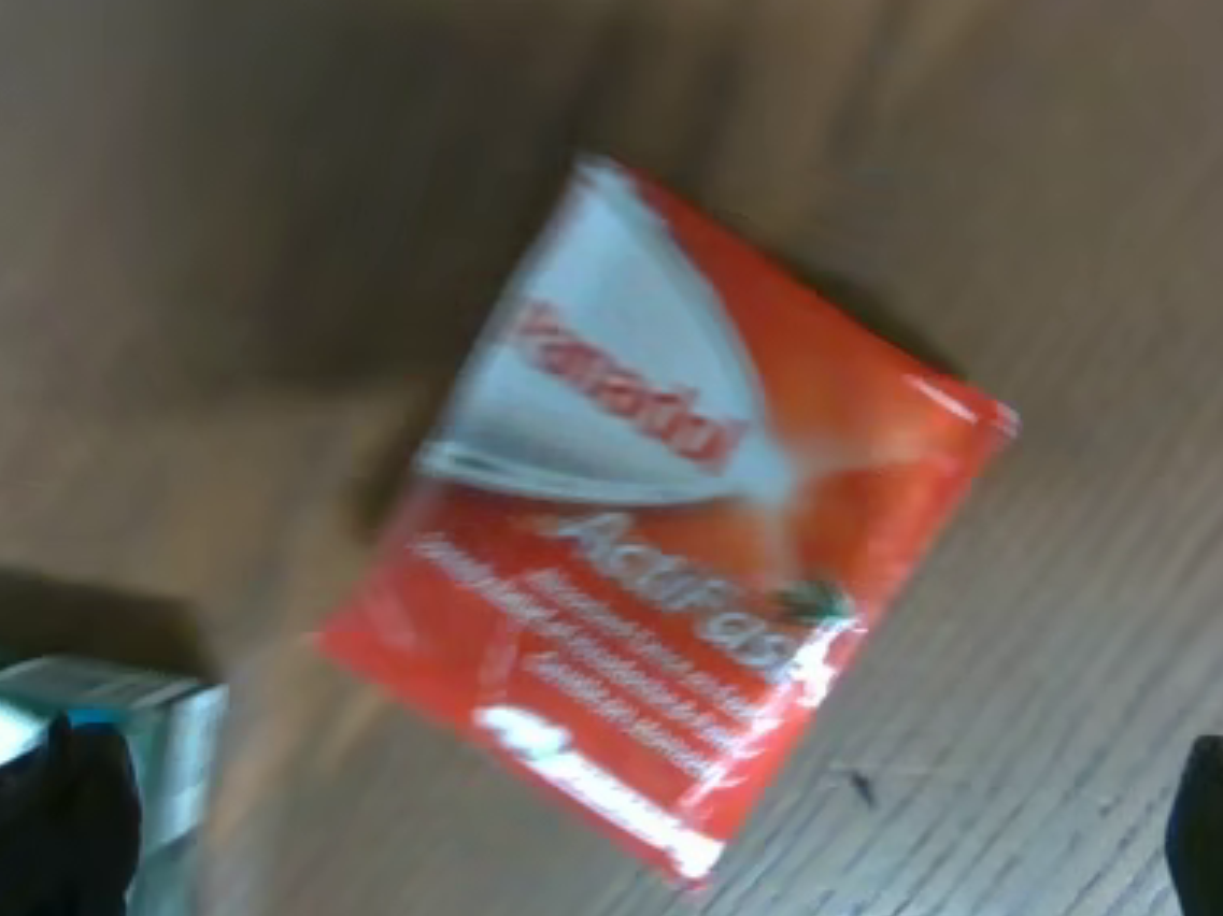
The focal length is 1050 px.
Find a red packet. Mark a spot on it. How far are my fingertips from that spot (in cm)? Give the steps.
Where the fingertips would meet: pixel (649, 818), depth ~ 9.5 cm
Red packet: pixel (676, 559), depth ~ 14.8 cm
Forward = object depth - fingertip depth = 14.8 - 9.5 = 5.3 cm
Right of the fingertips ~ 0.4 cm
Down from the fingertips ~ -1.7 cm
Straight-line distance = sqrt(forward**2 + right**2 + down**2) = sqrt(5.3**2 + 0.4**2 + (-1.7)**2) = 5.6 cm
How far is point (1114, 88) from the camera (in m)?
0.175
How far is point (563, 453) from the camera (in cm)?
15.0
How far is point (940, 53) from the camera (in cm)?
17.9
